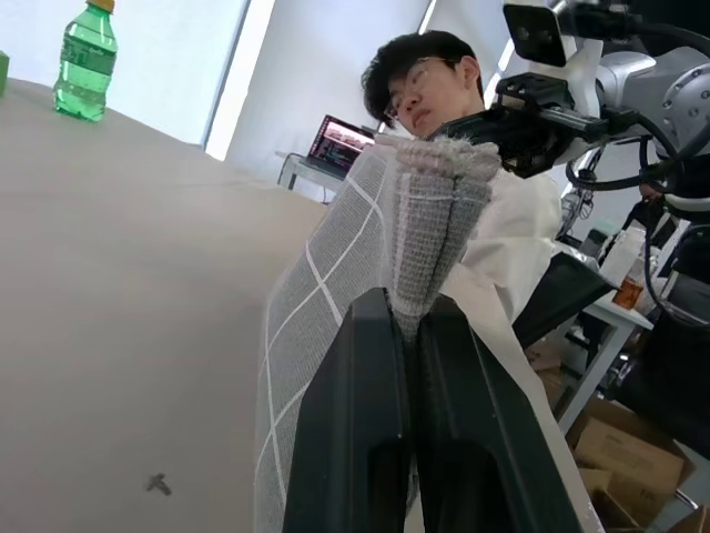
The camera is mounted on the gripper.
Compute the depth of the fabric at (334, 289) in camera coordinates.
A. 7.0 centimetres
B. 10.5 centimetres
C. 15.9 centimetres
C
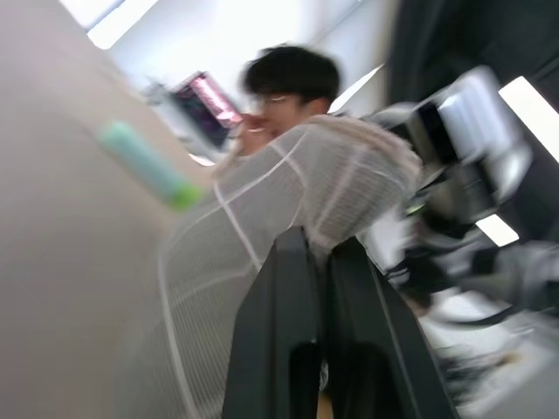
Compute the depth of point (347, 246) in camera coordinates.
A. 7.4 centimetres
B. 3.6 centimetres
A
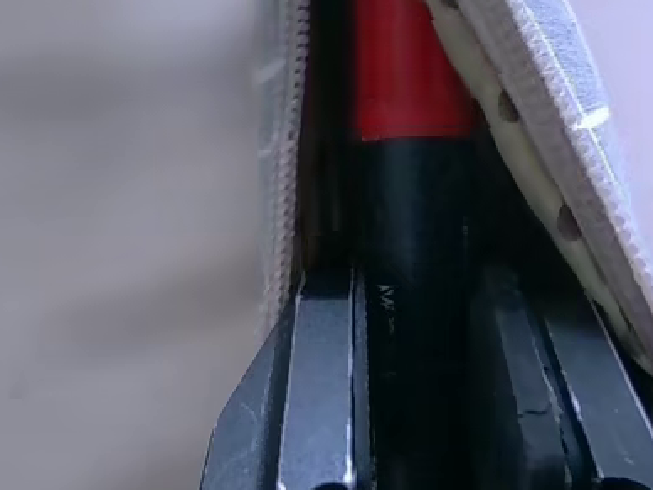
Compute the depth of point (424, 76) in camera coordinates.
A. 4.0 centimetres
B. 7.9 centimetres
B
